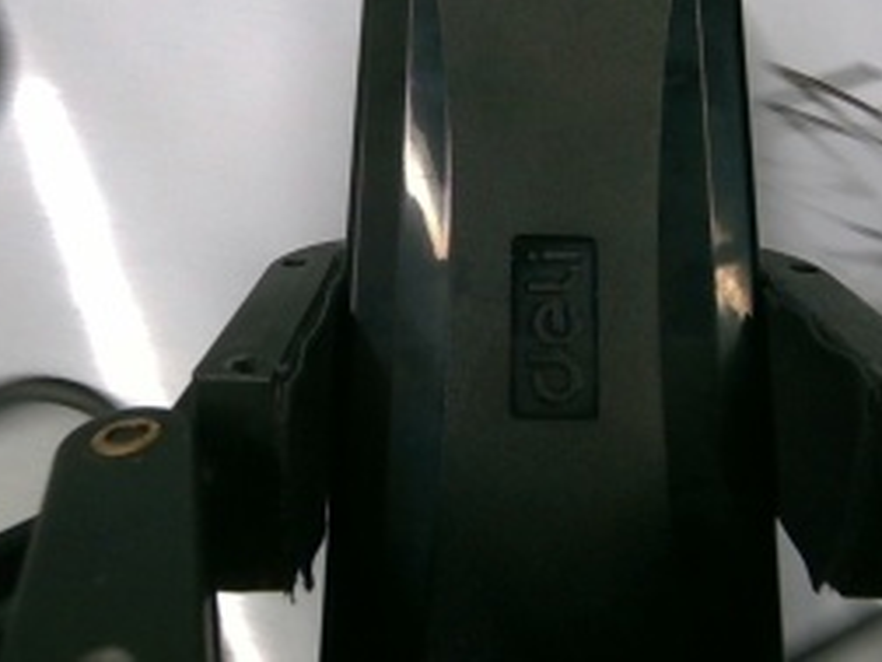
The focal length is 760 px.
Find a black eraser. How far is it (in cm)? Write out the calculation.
Location: (544, 295)
Edge pixels: (351, 262), (754, 262)
Apparent span = 754 - 351 = 403 px
Actual span ~ 4.0 cm
Depth = focal length * actual span / apparent span = 760 * 4.0 / 403 = 7.5 cm
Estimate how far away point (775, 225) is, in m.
0.120
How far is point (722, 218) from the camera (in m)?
0.077
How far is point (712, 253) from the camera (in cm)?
7.6
